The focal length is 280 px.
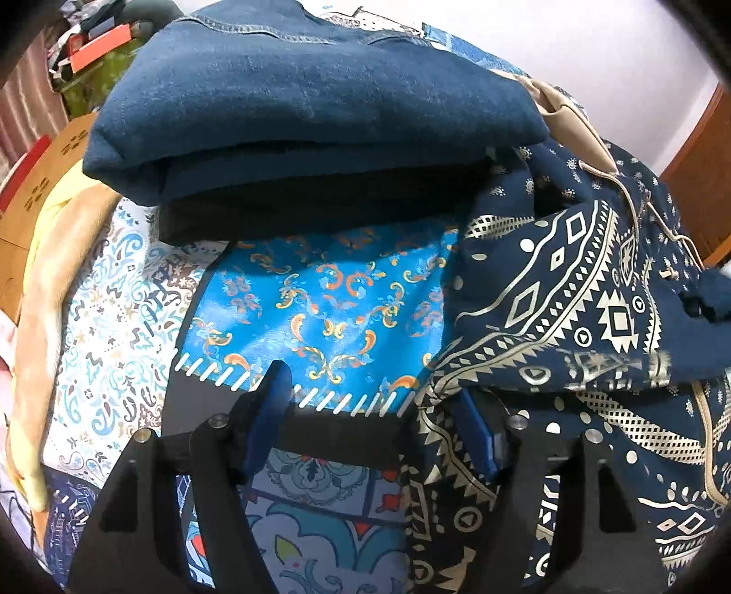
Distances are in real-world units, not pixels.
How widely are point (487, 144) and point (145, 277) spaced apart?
229 mm

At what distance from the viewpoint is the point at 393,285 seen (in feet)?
0.603

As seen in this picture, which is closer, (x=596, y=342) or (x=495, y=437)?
(x=495, y=437)

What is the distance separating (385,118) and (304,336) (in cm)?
12.5

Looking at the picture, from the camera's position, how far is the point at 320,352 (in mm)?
161

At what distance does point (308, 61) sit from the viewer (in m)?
0.084

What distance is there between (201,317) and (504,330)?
0.172 metres

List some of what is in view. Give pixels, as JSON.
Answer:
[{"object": "bed", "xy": [114, 320]}]

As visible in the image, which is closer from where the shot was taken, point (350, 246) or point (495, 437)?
point (495, 437)

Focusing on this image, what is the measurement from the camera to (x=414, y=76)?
0.096 meters

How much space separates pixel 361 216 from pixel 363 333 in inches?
3.19

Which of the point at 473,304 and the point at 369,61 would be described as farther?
the point at 473,304

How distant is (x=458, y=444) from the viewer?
97 millimetres

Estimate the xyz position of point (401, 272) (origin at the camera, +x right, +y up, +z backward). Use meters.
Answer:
(0.023, 0.016, -0.185)

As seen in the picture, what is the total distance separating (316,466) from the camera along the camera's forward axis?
0.127m

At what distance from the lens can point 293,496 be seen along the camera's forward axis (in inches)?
4.60

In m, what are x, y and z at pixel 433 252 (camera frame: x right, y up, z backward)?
(0.045, 0.029, -0.185)

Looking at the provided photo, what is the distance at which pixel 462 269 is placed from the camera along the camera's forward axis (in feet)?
0.448
